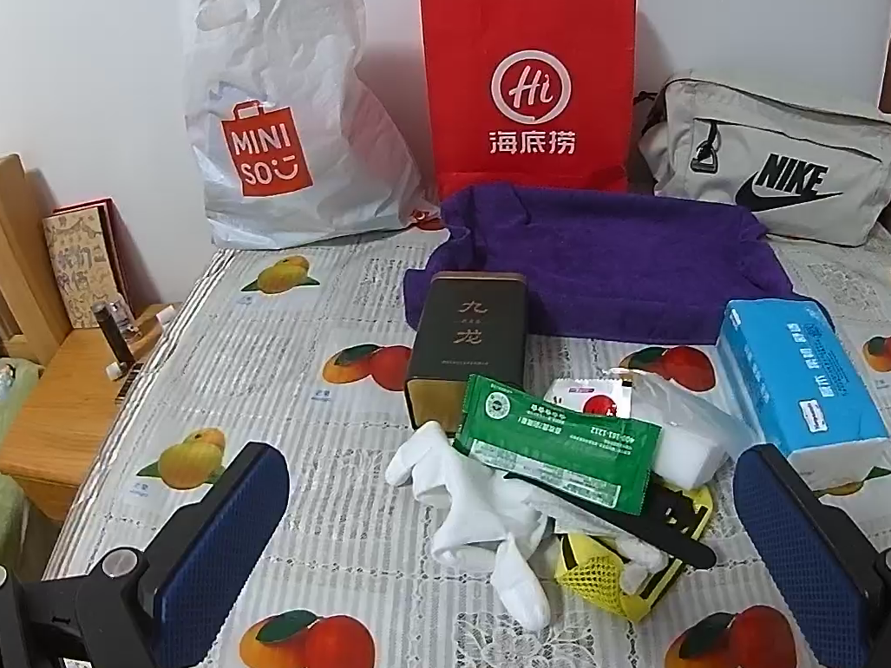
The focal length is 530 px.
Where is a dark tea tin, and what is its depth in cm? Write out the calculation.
Position in the image: (470, 340)
Edges: (411, 347), (525, 356)
Size in pixels = √((525 − 411)² + (356 − 347)²) = 114 px
Real size ≈ 7.9 cm
Distance = focal length × real size / size in pixels = 530 × 7.9 / 114 = 36.7 cm
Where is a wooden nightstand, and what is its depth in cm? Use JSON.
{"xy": [80, 396], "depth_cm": 60.4}
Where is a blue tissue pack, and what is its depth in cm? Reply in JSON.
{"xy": [800, 383], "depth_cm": 33.5}
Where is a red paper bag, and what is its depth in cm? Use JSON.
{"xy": [531, 84], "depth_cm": 54.5}
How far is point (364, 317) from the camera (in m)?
0.486
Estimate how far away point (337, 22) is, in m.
0.439
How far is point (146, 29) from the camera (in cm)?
54.6
